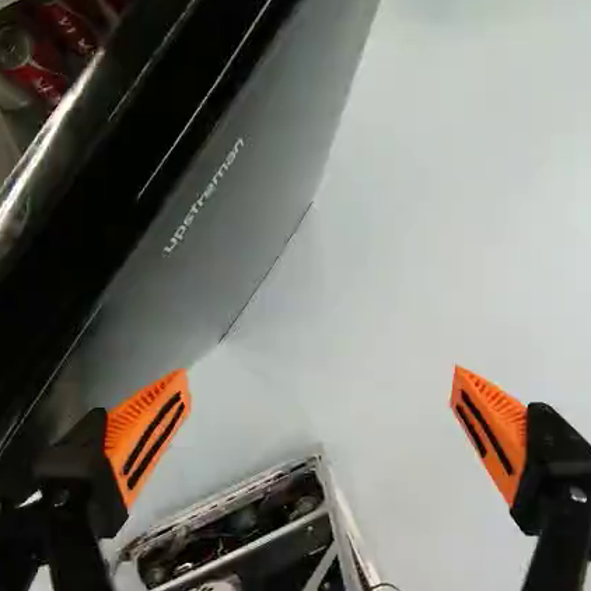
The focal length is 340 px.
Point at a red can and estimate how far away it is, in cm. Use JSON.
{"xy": [28, 59], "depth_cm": 37.6}
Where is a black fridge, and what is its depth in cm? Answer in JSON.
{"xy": [164, 185], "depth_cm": 13.9}
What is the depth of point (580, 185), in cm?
101.9
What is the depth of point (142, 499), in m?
0.878
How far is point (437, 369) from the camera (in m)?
0.972
